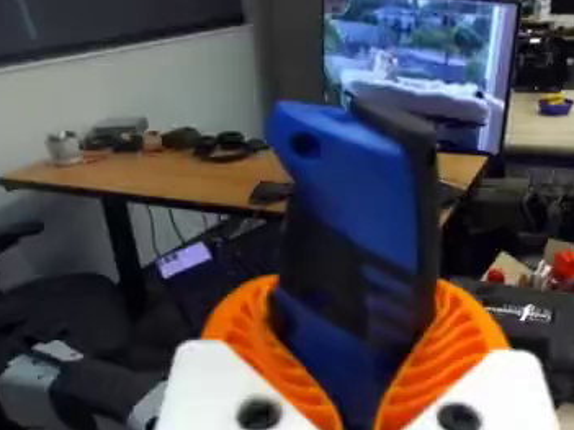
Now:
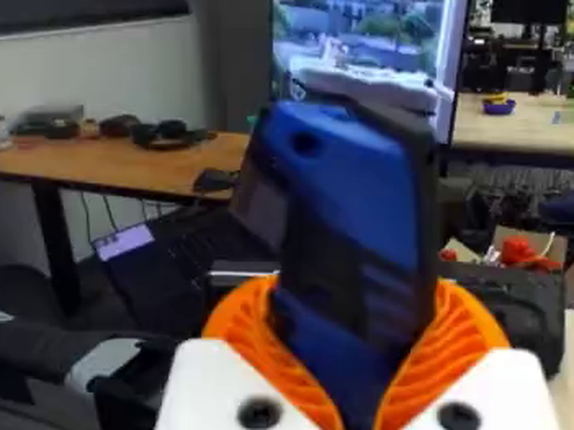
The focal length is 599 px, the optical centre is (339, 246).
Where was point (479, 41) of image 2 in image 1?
[535, 40]
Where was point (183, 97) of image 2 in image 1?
[242, 109]
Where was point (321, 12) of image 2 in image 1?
[371, 25]
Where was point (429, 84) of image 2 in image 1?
[479, 95]
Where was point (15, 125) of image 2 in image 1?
[84, 139]
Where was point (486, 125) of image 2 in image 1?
[542, 126]
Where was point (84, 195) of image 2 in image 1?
[149, 207]
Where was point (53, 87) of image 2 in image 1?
[119, 101]
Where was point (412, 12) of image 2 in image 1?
[461, 24]
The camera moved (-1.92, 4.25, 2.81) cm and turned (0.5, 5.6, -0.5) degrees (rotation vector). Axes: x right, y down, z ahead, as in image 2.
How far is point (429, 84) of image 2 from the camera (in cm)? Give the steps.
In image 1: (479, 95)
Lens distortion: small
Corrected for the turn = (479, 95) rotated by (-0.5, -5.6, 0.5) degrees = (419, 104)
Shift in y = 104 - 84 = 20 px
Pixels from centre = 104 - 246 = -142 px
Depth = (focal length · move down - pixels from centre · move ahead) / shift = (599 · 4.25 - (-142) · 2.81) / 20 = (2545.75 - (-399.02)) / 20 = 2944.77 / 20 = 147.2 cm
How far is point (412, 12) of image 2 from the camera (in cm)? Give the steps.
In image 1: (461, 24)
Lens distortion: small
Corrected for the turn = (461, 24) rotated by (-0.5, -5.6, 0.5) degrees = (403, 34)
Shift in y = 34 - 12 = 22 px
Pixels from centre = 34 - 246 = -212 px
Depth = (focal length · move down - pixels from centre · move ahead) / shift = (599 · 4.25 - (-212) · 2.81) / 22 = (2545.75 - (-595.72)) / 22 = 3141.47 / 22 = 142.8 cm
